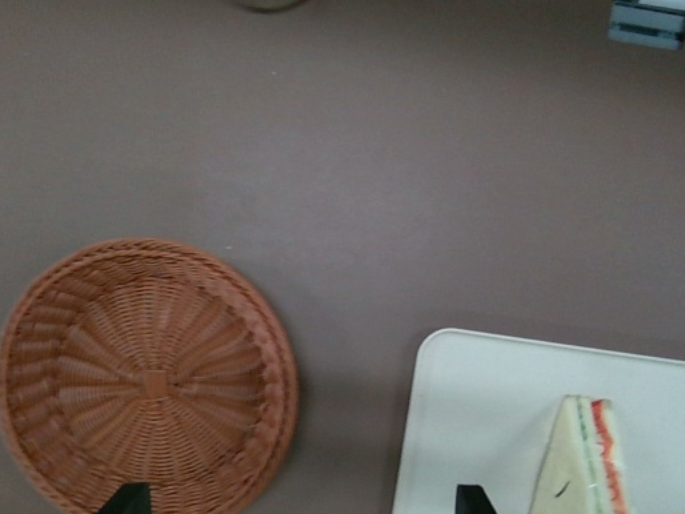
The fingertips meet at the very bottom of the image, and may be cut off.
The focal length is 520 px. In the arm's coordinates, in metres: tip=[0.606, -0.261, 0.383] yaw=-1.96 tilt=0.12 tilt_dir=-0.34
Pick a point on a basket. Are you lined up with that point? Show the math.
Basket: at (145, 382)
Where the gripper would land: (334, 357)
Gap right in the picture: about -0.194 m
Gap up in the picture: about -0.023 m
Picture right, in the arm's axes = (cos(yaw), sin(yaw)) = (cos(-1.96), sin(-1.96)) = (-0.379, -0.925)
Picture up, in the arm's axes = (-sin(yaw), cos(yaw)) = (0.925, -0.379)
Move = gap right * picture right + gap up * picture up = -0.194 * (-0.379, -0.925) + (-0.023) * (0.925, -0.379) = (0.052, 0.188) m
Target = tip + move = (0.606, -0.261) + (0.052, 0.188) = (0.658, -0.073) m
Distance to move = sqrt(0.052^2 + 0.188^2) = 0.195 m
Lined up (within 0.02 m)? 0.195 >= 0.02, so no
